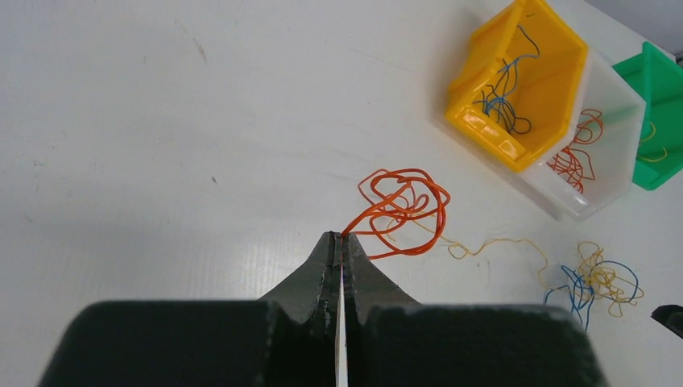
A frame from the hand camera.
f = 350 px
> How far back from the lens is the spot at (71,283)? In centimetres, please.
From the lens, the spot at (71,283) is about 26.0 cm away.
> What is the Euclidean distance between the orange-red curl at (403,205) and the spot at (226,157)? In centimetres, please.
In the real scene, the orange-red curl at (403,205) and the spot at (226,157) are separated by 18.3 cm, point to point.
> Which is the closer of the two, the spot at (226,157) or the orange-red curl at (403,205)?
The nearer to the camera, of the spot at (226,157) and the orange-red curl at (403,205), is the spot at (226,157).
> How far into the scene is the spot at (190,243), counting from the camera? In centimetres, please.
The spot at (190,243) sits 29.4 cm from the camera.
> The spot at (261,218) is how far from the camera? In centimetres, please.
From where the picture was taken, the spot at (261,218) is about 31.9 cm away.
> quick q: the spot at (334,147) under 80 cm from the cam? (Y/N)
Y.
